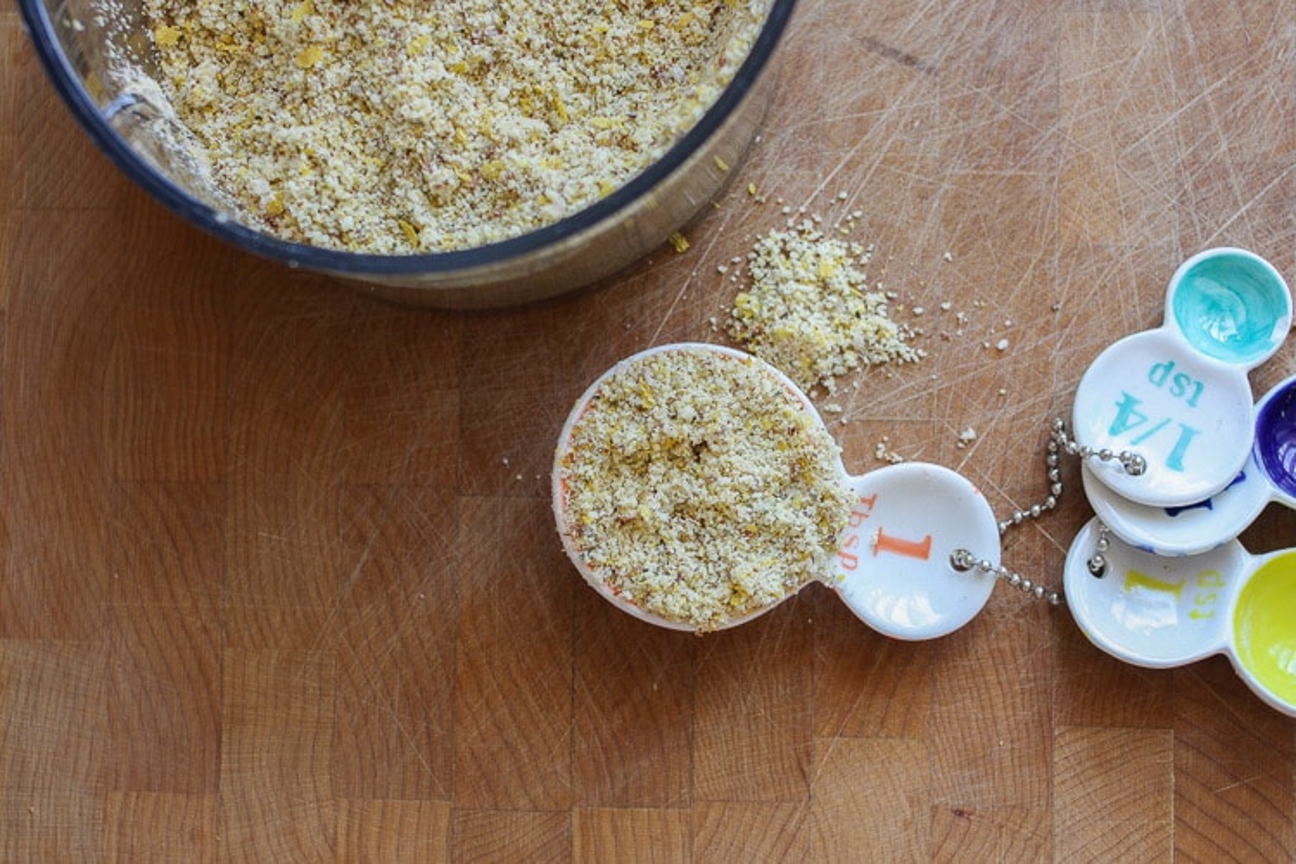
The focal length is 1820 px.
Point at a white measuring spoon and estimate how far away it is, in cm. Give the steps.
Position in the image: (871, 540)
Edge pixels: (557, 453), (992, 578)
Span in the image = √((992 - 557)² + (578 - 453)²) = 453 px
True span ≈ 7.7 cm
Depth = focal length × true span / span in the image = 1820 × 7.7 / 453 = 30.9 cm
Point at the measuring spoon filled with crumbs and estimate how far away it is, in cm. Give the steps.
Position in the image: (757, 505)
Edge pixels: (560, 446), (1058, 598)
Span in the image = √((1058 - 560)² + (598 - 446)²) = 521 px
True span ≈ 8.7 cm
Depth = focal length × true span / span in the image = 1820 × 8.7 / 521 = 30.4 cm
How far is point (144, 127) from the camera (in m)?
0.291
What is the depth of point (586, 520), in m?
0.301
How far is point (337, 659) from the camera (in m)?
0.319
